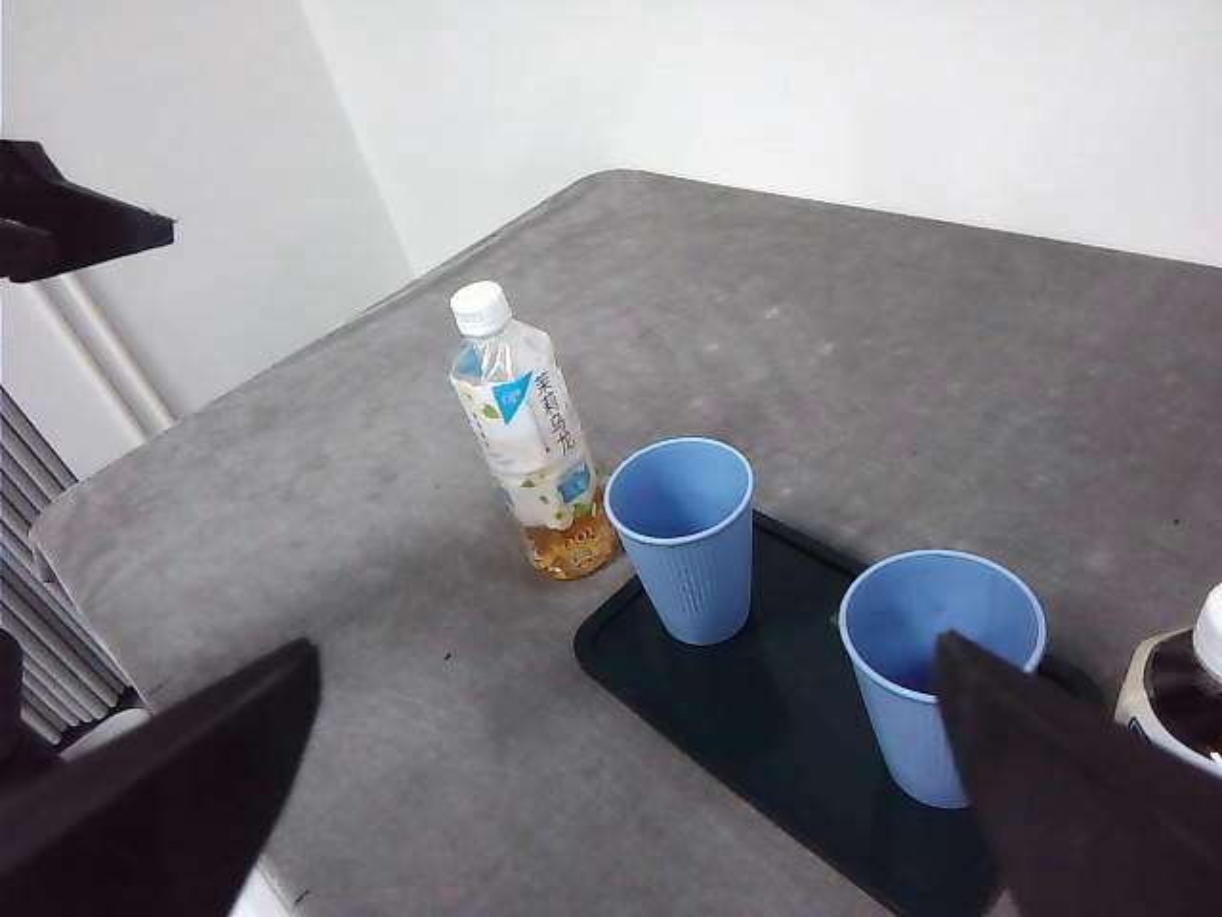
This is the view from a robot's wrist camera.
If the arm's fingers were set just wide enough for the bottle at pixel 506,377, would they be too wide for the white cap at pixel 482,310?
Answer:
yes
Reading the objects left to right like words in a sentence, does the blue cup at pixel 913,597 come after or before the white cap at pixel 482,310?
Answer:
after
If image x increased to the left instead, would the x of the blue cup minus the x of the white cap at pixel 482,310 be positive or negative?
Answer:
negative
Rotate this image 180 degrees: would the bottle at pixel 506,377 then appear lower than the blue cup?
Answer:
yes
